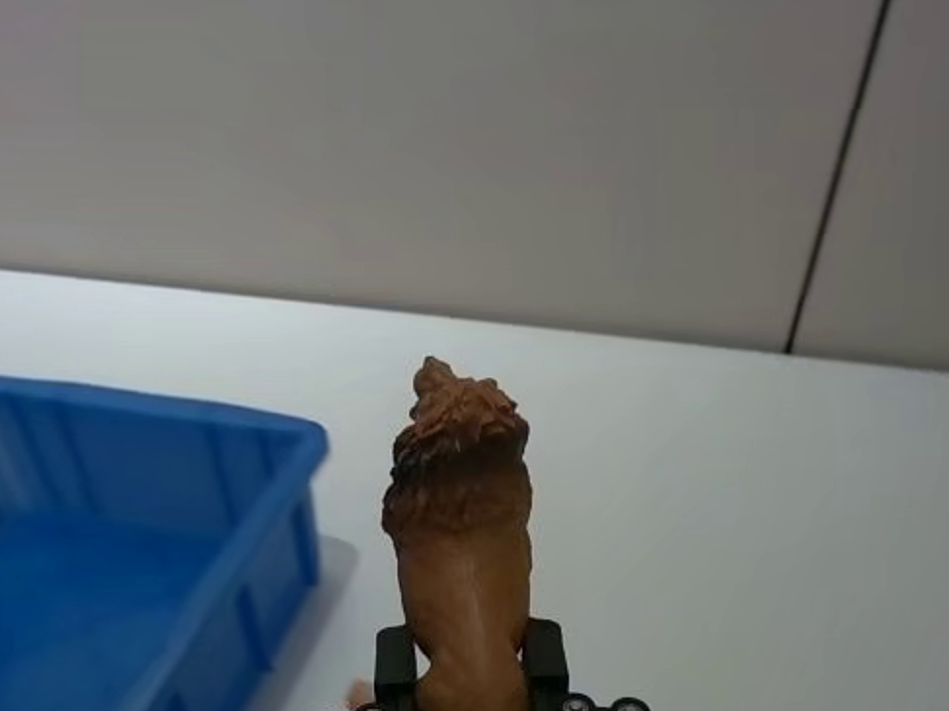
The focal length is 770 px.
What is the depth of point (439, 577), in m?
0.164
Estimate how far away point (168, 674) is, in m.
0.217
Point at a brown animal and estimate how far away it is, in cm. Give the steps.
Position in the image: (456, 509)
Edges: (400, 582), (529, 582)
Span in the image = 529 - 400 = 129 px
Real span: about 2.8 cm
Depth = focal length * real span / span in the image = 770 * 2.8 / 129 = 16.7 cm
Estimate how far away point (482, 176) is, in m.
0.477
